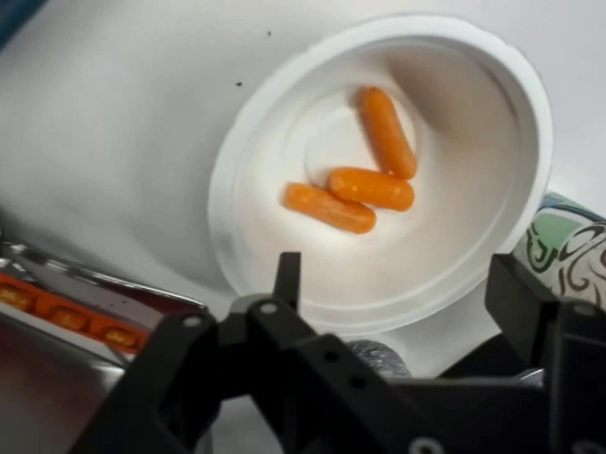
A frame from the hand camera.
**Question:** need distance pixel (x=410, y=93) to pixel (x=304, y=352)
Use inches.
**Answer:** 6.8 inches or so.

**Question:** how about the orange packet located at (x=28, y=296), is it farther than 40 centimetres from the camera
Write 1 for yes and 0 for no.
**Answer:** 0

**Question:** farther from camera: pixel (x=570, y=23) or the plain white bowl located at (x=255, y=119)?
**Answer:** Pixel (x=570, y=23) is farther.

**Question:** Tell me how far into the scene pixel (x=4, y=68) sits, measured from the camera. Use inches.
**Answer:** Approximately 7.5 inches.

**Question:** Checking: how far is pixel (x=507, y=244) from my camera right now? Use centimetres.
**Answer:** Somewhere near 23.7 centimetres.

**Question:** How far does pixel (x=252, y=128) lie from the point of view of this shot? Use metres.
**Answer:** Close to 0.177 metres.

